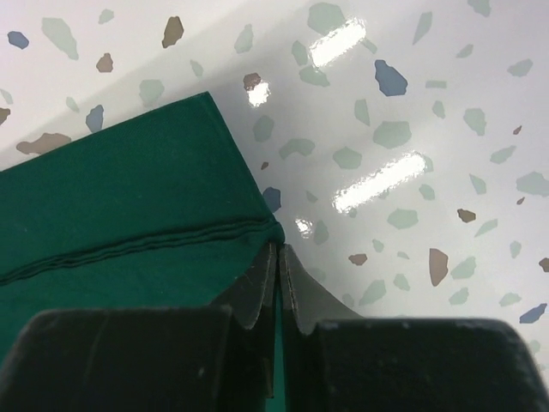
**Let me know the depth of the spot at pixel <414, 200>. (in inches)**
7.6

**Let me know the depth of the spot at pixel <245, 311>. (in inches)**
3.0

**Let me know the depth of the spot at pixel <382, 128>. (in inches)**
7.0

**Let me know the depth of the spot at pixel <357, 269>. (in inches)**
8.3

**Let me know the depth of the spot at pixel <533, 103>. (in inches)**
6.8

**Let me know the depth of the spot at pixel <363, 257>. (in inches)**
8.2

